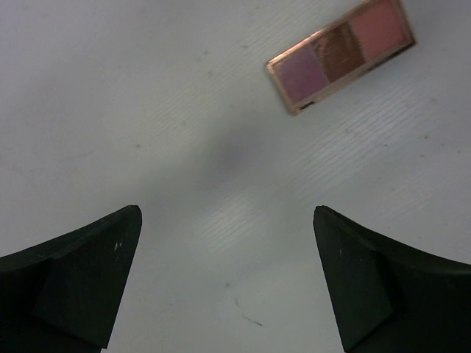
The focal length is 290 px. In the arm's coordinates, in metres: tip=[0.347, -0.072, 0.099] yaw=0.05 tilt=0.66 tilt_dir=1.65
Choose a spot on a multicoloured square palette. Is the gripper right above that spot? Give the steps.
Multicoloured square palette: pixel (316, 68)
Where the gripper would land: (234, 173)
Gap right in the image ≈ 0.064 m
Gap up in the image ≈ 0.084 m
Image right, in the arm's axes = (cos(yaw), sin(yaw)) = (cos(0.05), sin(0.05)) = (0.999, 0.050)
Image up, in the arm's axes = (-sin(yaw), cos(yaw)) = (-0.050, 0.999)
Move = gap right · image right + gap up · image up = 0.064 · (0.999, 0.050) + 0.084 · (-0.050, 0.999) = (0.060, 0.087) m
Goal = tip + move = (0.347, -0.072) + (0.060, 0.087) = (0.407, 0.015) m
Length of the move = √(0.060² + 0.087²) = 0.106 m
Lined up (within 0.02 m)? 0.106 ≥ 0.02, so no
